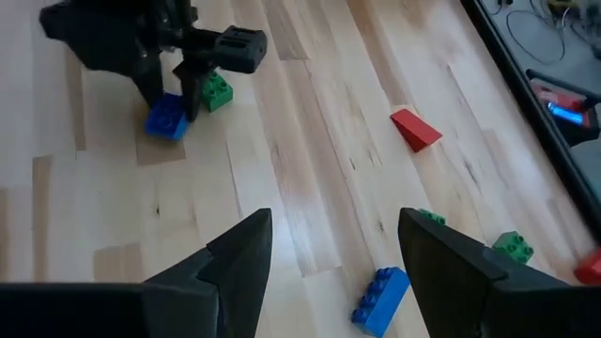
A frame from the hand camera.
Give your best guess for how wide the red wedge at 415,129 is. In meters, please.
0.033 m
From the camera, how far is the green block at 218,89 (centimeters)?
33.6 cm
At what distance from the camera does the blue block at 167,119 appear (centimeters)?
30.7 cm
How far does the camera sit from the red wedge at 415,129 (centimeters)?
38.7 cm
